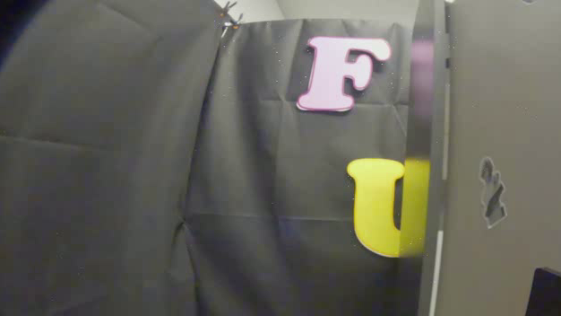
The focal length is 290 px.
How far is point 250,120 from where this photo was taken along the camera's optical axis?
952mm

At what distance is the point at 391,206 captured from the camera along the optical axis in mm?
756

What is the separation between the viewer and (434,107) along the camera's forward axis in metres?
0.30

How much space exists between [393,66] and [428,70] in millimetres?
606

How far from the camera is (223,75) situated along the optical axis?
3.358 ft

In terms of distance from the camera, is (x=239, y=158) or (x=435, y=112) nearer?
(x=435, y=112)

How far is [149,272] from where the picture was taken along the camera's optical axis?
2.348 ft

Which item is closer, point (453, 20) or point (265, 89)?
point (453, 20)

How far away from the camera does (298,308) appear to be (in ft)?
2.60

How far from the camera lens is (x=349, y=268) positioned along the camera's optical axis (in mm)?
768

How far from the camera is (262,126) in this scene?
937 millimetres

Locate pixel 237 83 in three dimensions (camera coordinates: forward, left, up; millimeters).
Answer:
(1002, 173, 301)

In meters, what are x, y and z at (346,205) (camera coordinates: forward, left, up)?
(0.810, -0.191, -0.156)

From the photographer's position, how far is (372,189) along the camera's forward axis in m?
0.78

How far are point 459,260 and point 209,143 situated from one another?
0.86 metres

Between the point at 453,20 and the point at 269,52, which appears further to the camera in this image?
the point at 269,52

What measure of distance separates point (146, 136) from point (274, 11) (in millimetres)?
2167

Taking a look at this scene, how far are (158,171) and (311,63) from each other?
24.87 inches

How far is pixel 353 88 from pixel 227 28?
2.093ft

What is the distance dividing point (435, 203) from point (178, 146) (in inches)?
32.48

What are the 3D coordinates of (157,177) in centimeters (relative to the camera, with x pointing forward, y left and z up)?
(81.8, 38.4, -4.9)
